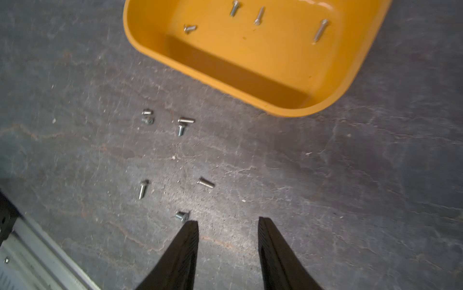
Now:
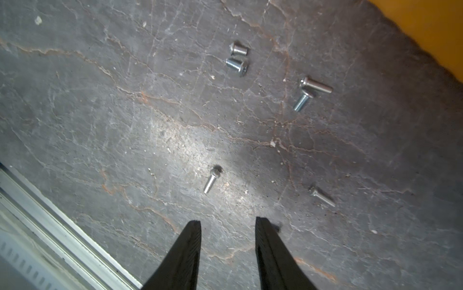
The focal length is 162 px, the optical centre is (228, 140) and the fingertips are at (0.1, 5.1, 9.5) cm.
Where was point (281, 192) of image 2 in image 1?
[184, 187]
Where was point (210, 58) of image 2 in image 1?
[136, 119]
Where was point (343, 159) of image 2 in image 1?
[212, 156]
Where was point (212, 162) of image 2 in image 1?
[142, 178]
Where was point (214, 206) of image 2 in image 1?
[147, 208]
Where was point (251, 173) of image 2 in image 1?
[165, 179]
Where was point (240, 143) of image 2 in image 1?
[156, 161]
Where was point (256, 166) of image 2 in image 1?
[167, 173]
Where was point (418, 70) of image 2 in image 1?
[231, 101]
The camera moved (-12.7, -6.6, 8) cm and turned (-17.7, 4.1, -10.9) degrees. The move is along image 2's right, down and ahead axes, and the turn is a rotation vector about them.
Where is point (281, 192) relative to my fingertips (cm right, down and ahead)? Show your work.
In image 1: (184, 187)
Lens distortion: small
Without the rotation = (184, 187) rotated by (17.7, -4.1, 10.9) degrees = (170, 126)
Disparity in x = 170 - 281 = -111 px
Pixels from centre = 170 - 228 = -58 px
Depth = (focal length * move right - pixels from centre * move ahead) / disparity = (162 * (-12.7) - (-58) * 8) / (-111) = (-2057.4 - (-464)) / (-111) = -1593.4 / (-111) = 14.4 cm
Right of the camera ~ 4.8 cm
Down from the camera ~ 4.3 cm
From the fingertips = (right, down, depth) - fingertips = (4.8, 4.3, 14.4) - (0.1, 5.1, 9.5) = (4.7, -0.8, 4.9) cm
Would the fingertips close on that exact spot? no
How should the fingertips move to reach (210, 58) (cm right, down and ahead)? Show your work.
In image 1: (136, 119)
Lens distortion: small
Without the rotation = (136, 119) rotated by (17.7, -4.1, 10.9) degrees = (120, 40)
Disparity in x = 120 - 210 = -90 px
Pixels from centre = 120 - 228 = -108 px
Depth = (focal length * move right - pixels from centre * move ahead) / disparity = (162 * (-12.7) - (-108) * 8) / (-90) = (-2057.4 - (-864)) / (-90) = -1193.4 / (-90) = 13.3 cm
Right of the camera ~ -1.4 cm
Down from the camera ~ -6.2 cm
From the fingertips = (right, down, depth) - fingertips = (-1.4, -6.2, 13.3) - (0.1, 5.1, 9.5) = (-1.5, -11.3, 3.8) cm
Would the fingertips close on that exact spot? no
